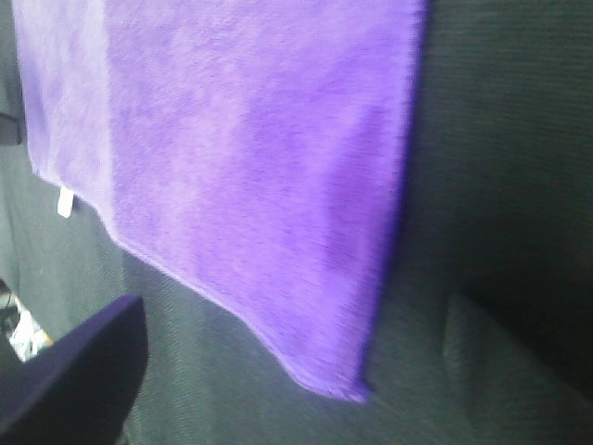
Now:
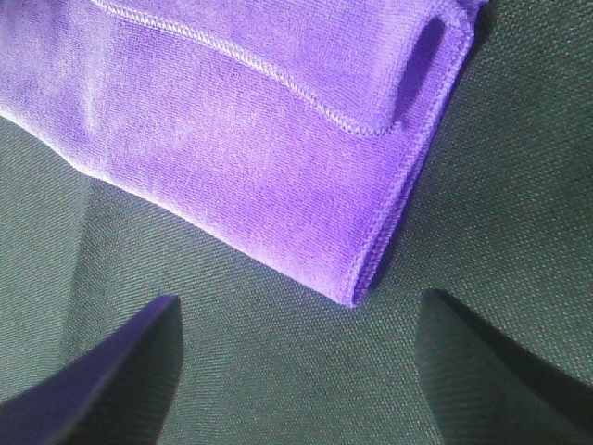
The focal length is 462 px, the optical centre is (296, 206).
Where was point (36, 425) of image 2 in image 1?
on the gripper
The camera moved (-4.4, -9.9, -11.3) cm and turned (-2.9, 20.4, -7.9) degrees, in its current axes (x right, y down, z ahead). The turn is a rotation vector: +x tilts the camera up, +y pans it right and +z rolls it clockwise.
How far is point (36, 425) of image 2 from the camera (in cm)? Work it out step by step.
Same point in image 1: it moves with the camera, so can't triangulate
Depth ~ 6.5 cm
